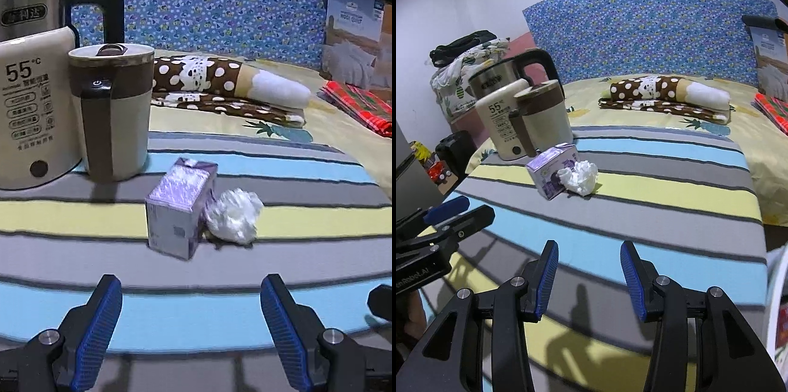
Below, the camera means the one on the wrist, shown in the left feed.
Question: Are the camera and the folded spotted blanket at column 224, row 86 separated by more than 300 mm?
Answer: Yes.

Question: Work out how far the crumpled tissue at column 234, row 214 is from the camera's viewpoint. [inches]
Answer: 9

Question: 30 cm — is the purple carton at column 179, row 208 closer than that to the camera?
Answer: Yes.

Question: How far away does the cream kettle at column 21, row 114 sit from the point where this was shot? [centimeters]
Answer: 24

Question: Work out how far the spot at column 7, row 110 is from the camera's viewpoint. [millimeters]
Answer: 226

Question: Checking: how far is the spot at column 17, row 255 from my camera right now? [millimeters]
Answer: 207

